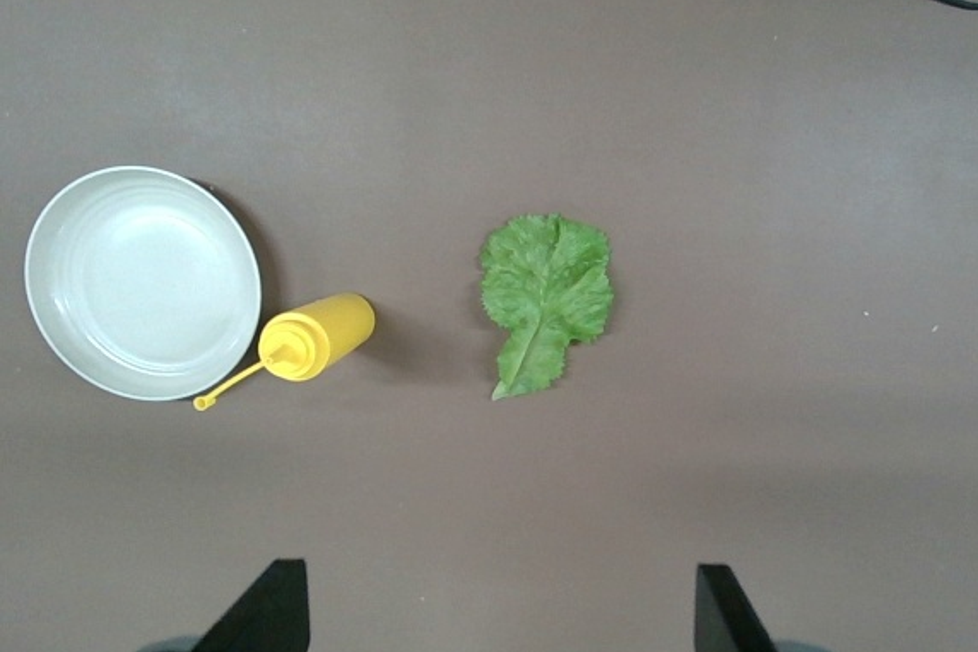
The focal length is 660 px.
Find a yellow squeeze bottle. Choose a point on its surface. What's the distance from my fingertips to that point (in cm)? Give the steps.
Where the fingertips would meet: at (507, 579), depth ≈ 16.4 cm
Yellow squeeze bottle: at (310, 336), depth ≈ 43.7 cm
Ahead = object depth − fingertip depth = 43.7 − 16.4 = 27.3 cm
Right of the fingertips ≈ -14.9 cm
Down from the fingertips ≈ -6.1 cm
Total distance = √(ahead² + right² + down²) = √(27.3² + (-14.9)² + (-6.1)²) = 31.7 cm
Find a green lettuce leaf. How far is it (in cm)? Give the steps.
Position in the image: (544, 262)
Opposite edges: (539, 216), (557, 377)
Size in the image = √((557 − 539)² + (377 − 216)²) = 162 px
Actual size ≈ 13.9 cm
Distance from the camera = focal length × actual size / size in the image = 660 × 13.9 / 162 = 56.6 cm
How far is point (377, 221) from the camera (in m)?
0.570
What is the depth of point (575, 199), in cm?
56.8
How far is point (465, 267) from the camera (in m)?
0.577
